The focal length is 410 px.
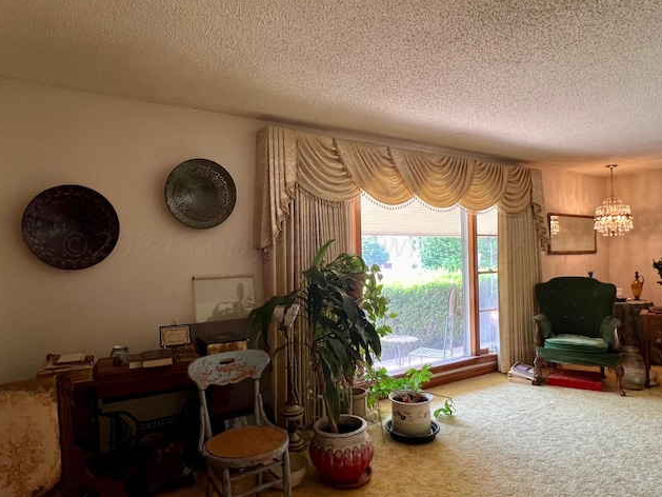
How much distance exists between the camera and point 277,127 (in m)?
3.14

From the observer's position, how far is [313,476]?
8.36 feet

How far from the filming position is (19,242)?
2.44 m

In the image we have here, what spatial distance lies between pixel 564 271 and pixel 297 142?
4136mm

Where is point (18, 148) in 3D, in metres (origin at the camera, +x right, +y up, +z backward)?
(-1.86, 0.59, -2.45)

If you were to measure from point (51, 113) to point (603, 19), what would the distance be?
3041mm

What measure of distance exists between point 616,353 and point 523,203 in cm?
181

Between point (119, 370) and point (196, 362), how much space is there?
47 centimetres

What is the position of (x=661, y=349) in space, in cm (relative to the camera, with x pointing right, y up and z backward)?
(402, -122, -499)

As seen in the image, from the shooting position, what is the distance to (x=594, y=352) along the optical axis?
4.00 meters

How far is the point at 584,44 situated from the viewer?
208 cm

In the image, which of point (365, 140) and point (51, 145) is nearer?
point (51, 145)

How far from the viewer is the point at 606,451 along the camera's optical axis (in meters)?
2.78

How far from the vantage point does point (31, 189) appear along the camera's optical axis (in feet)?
8.13

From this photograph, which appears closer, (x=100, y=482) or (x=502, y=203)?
(x=100, y=482)

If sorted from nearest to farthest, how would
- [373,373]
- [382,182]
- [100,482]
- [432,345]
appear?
[100,482] < [373,373] < [382,182] < [432,345]

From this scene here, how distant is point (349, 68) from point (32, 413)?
7.39ft

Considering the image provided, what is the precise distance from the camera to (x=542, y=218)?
16.2 feet

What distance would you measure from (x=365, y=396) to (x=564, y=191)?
4.06 m

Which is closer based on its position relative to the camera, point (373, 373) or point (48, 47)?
point (48, 47)

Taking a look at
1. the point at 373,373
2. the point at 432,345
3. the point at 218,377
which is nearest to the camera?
the point at 218,377

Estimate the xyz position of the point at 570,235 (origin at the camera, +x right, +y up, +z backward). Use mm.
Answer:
(3173, 175, -5425)

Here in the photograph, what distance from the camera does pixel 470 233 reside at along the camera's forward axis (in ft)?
15.3
